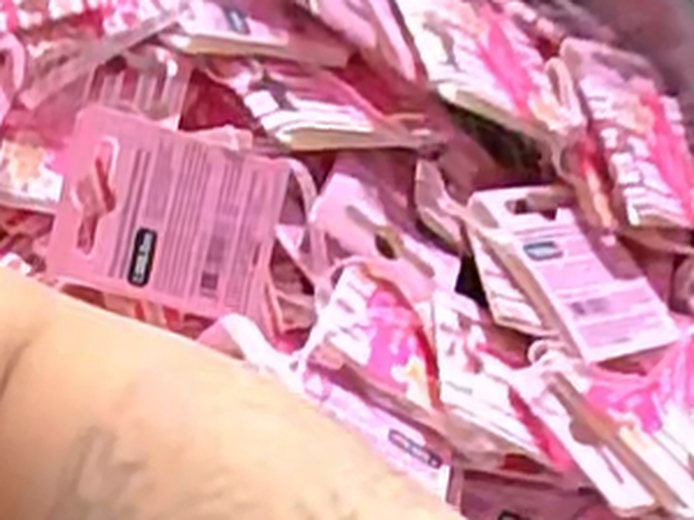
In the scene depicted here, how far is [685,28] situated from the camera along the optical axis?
45.5 cm

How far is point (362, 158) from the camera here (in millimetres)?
366

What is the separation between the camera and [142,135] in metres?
0.33

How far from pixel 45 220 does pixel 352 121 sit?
0.09 m

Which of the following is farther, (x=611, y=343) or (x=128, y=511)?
(x=611, y=343)

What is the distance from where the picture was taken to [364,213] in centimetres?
36.0

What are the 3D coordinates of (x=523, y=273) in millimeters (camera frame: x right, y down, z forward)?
(47, 4, 361)

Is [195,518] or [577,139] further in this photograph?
[577,139]

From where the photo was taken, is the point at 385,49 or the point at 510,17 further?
the point at 510,17

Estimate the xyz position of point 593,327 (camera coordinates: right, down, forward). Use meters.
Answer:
(0.065, 0.019, 0.362)

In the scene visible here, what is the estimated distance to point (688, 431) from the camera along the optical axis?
374mm

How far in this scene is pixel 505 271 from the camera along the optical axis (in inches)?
14.24

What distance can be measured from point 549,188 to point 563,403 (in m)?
0.07

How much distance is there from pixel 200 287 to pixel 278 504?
0.14 meters

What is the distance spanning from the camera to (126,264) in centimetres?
33.3

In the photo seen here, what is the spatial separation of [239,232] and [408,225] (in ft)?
0.17

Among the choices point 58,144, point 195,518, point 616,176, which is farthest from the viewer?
point 616,176

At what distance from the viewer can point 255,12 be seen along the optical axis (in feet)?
1.24

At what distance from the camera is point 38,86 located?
33.8 cm

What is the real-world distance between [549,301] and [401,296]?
0.04 meters

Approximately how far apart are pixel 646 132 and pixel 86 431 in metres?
0.24

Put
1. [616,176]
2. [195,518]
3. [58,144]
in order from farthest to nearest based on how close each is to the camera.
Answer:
[616,176] > [58,144] > [195,518]

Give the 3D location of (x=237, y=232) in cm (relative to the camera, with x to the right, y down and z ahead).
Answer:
(-2.9, -0.7, 34.1)
